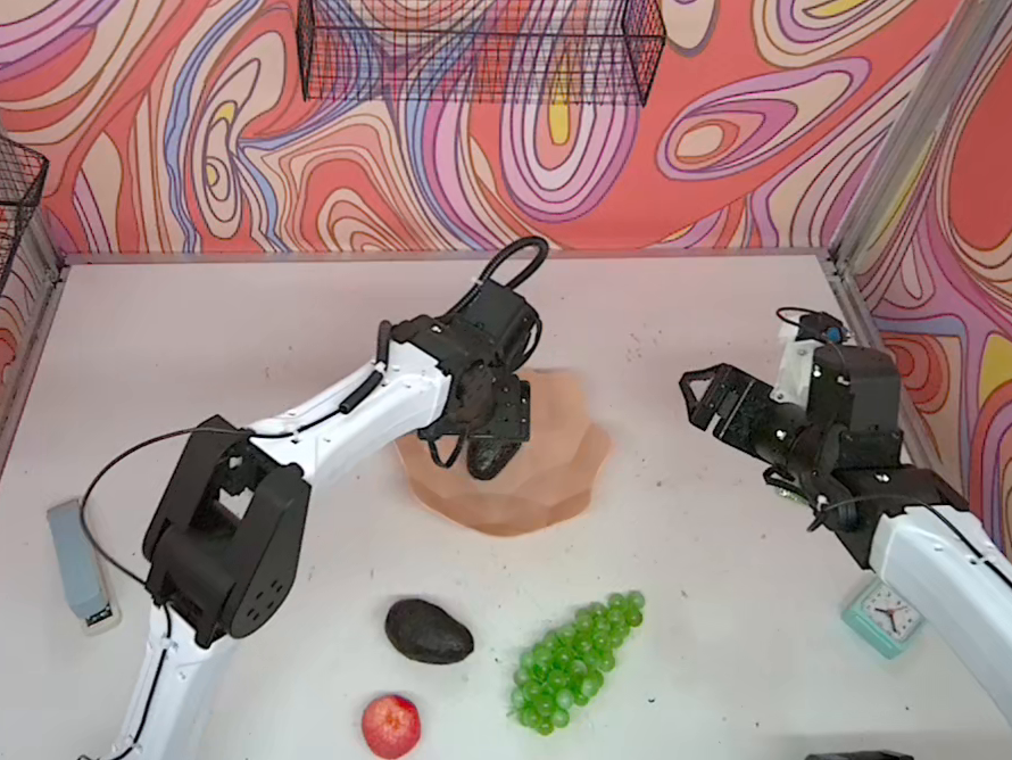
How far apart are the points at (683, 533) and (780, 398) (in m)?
0.246
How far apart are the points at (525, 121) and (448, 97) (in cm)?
10.8
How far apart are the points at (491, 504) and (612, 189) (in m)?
0.516
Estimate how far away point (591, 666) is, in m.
0.816
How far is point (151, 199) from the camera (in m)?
1.195
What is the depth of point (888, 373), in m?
0.642
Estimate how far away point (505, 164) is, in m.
1.169
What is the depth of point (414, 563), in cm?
93.0
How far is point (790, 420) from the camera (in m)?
0.740
